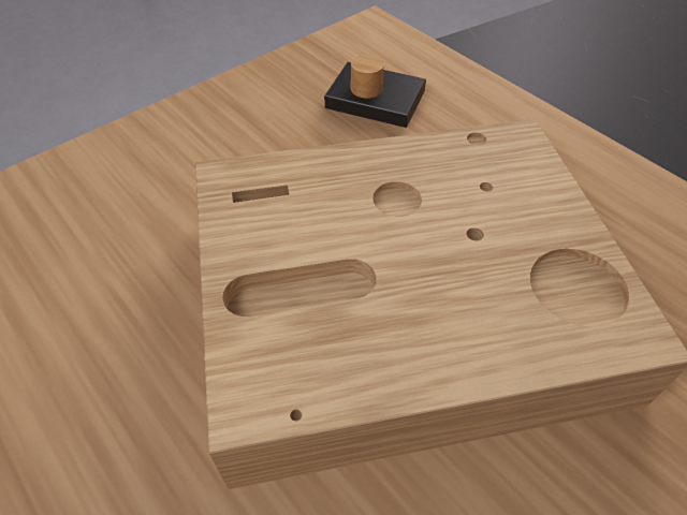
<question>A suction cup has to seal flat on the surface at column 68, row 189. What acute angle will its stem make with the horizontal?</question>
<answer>about 90 degrees</answer>
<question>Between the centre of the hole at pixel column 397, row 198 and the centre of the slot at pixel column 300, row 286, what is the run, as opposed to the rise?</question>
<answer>about 3 inches</answer>
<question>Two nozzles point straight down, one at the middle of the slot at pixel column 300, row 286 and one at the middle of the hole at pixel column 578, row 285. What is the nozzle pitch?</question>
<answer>about 5 inches</answer>
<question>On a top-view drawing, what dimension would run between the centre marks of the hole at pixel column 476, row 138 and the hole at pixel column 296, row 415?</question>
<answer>about 7 inches</answer>
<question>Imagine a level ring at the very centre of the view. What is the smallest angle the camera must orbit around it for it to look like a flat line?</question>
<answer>about 51 degrees</answer>
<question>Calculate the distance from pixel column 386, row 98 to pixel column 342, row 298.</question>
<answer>about 7 inches</answer>
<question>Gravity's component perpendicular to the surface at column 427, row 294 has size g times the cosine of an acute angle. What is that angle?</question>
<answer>about 0 degrees</answer>
